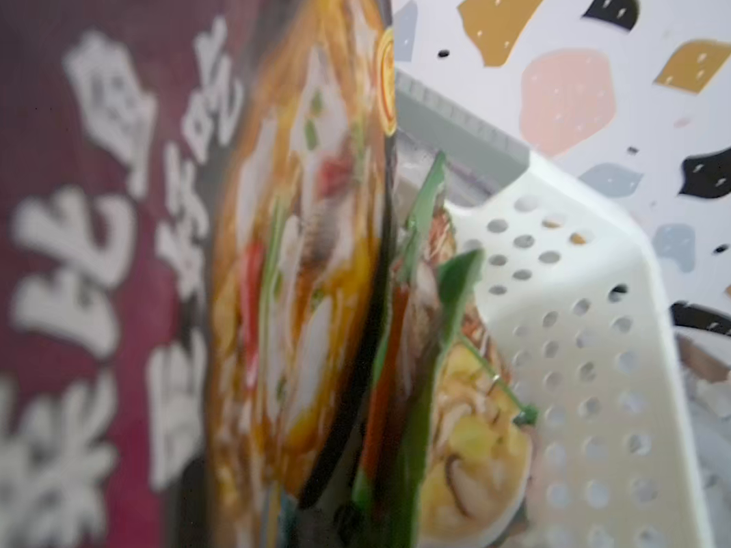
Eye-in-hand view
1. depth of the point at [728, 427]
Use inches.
13.8 inches
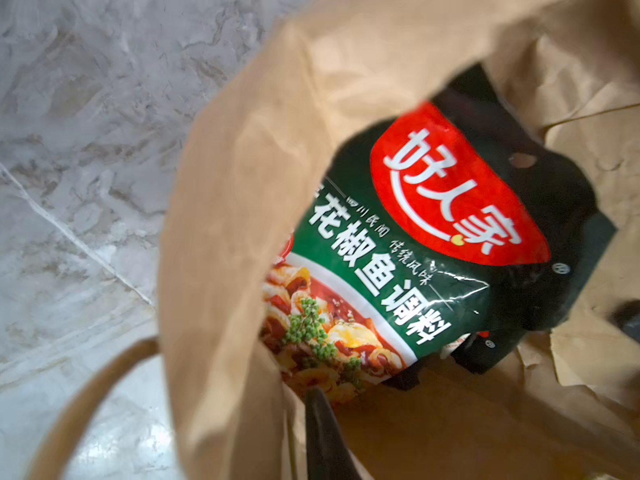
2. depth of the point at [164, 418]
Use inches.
10.7 inches
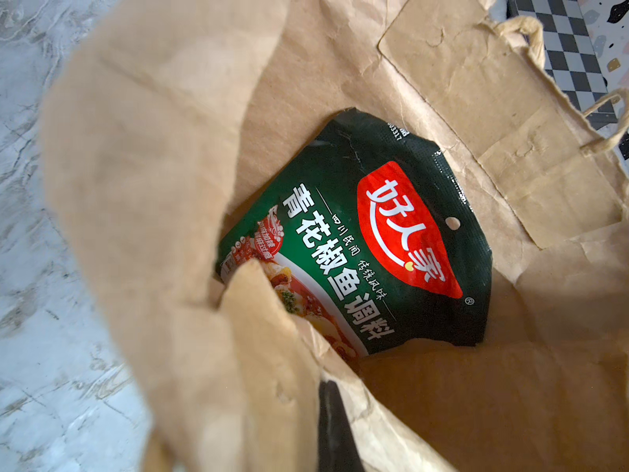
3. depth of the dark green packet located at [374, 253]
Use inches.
7.5 inches
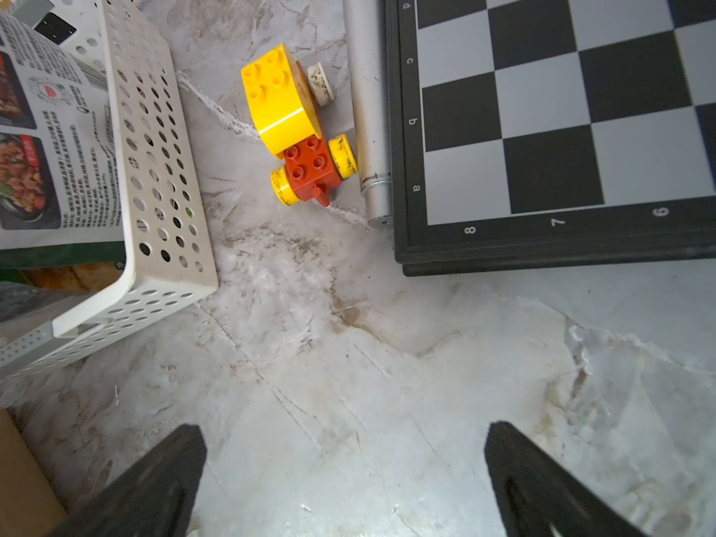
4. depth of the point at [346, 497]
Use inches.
7.4 inches
